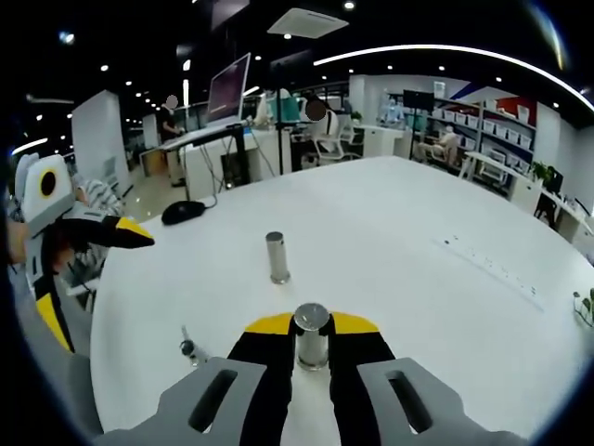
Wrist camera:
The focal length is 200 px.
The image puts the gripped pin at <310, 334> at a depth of 0.10 m.
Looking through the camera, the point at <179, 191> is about 2.71 m away.
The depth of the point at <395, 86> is 4.12 m.
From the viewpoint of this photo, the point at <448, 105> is 3.24 m away.
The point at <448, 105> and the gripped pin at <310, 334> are 5.65 m apart.
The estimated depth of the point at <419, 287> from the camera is 0.21 m.
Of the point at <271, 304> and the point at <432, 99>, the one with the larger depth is the point at <432, 99>.
